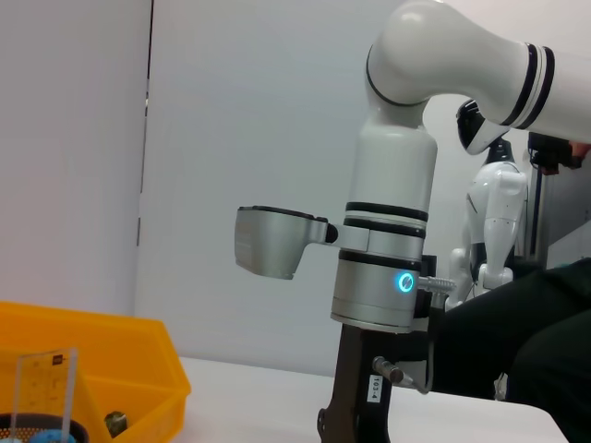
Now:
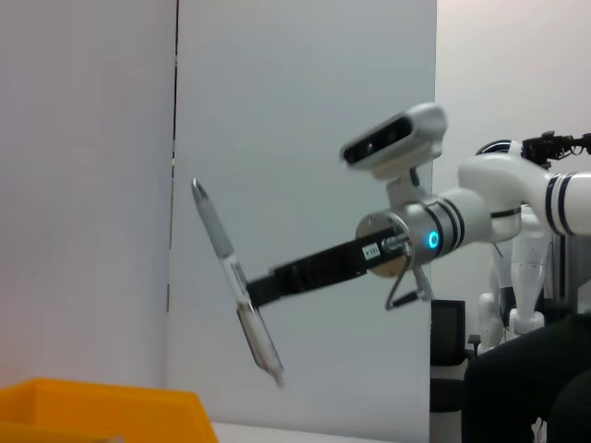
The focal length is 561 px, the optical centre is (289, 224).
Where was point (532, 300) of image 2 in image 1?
[502, 256]
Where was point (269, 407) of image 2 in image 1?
[237, 344]
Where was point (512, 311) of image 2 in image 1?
[482, 266]
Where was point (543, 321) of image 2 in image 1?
[511, 276]
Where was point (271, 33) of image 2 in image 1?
out of view
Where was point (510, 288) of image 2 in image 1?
[482, 244]
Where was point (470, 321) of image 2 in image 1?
[440, 276]
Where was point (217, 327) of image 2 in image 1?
[188, 263]
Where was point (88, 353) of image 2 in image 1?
[52, 281]
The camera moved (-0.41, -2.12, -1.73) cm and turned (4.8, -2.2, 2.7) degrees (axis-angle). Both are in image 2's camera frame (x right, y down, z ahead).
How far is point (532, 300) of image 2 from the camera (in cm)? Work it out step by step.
In image 1: (502, 256)
Lens distortion: small
Corrected for the turn = (502, 256) rotated by (-4.8, 2.2, -2.7) degrees = (531, 293)
Shift in y = 293 - 300 = -7 px, too small to triangulate
Depth by eye ≈ 177.0 cm
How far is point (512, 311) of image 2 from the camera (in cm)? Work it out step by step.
In image 1: (482, 266)
Lens distortion: small
Corrected for the turn = (482, 266) rotated by (-4.8, 2.2, -2.7) degrees = (511, 305)
Shift in y = 305 - 311 = -6 px, too small to triangulate
Depth by eye ≈ 180.2 cm
